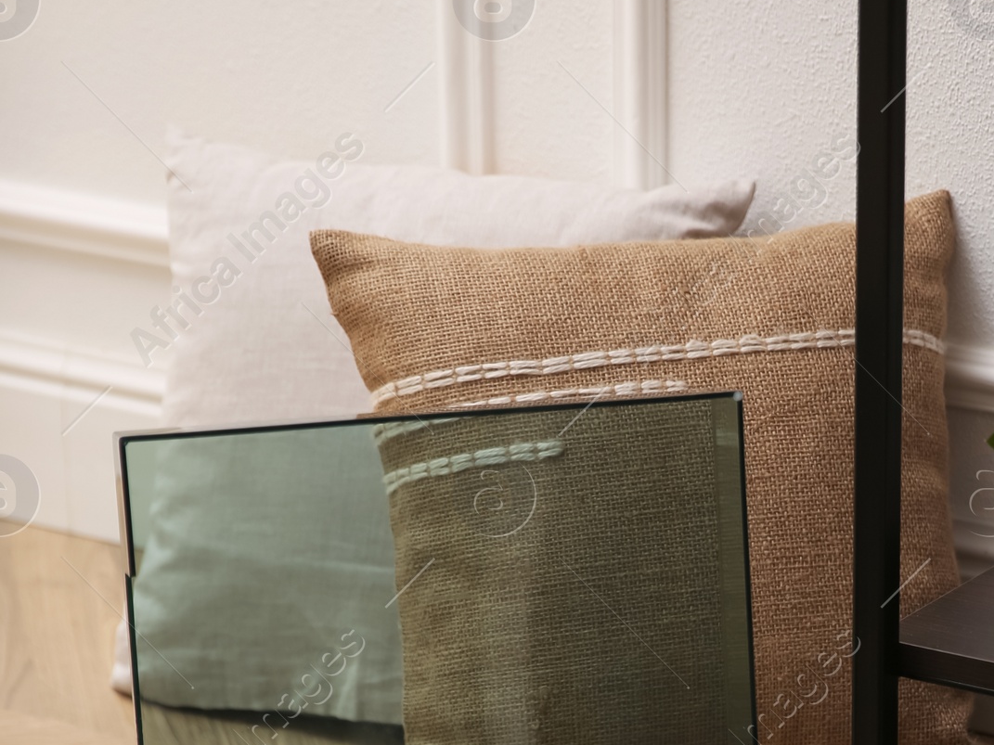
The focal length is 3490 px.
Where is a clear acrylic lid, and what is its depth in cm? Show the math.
Location: (442, 682)
Endpoints: (138, 739), (749, 619)
Size in the image = √((749 − 138)² + (739 − 619)²) = 623 px
Actual size ≈ 31.6 cm
Distance = focal length × actual size ÷ size in the image = 3490 × 31.6 ÷ 623 = 177.0 cm
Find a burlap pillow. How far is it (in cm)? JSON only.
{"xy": [786, 434], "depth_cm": 203.9}
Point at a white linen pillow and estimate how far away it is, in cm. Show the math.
Location: (281, 301)
Endpoints: (143, 359), (749, 181)
Size in the image = √((749 − 143)² + (359 − 181)²) = 632 px
Actual size ≈ 40.7 cm
Distance = focal length × actual size ÷ size in the image = 3490 × 40.7 ÷ 632 = 224.8 cm
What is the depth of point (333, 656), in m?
1.732
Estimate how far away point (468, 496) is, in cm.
178.3
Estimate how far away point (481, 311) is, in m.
2.020
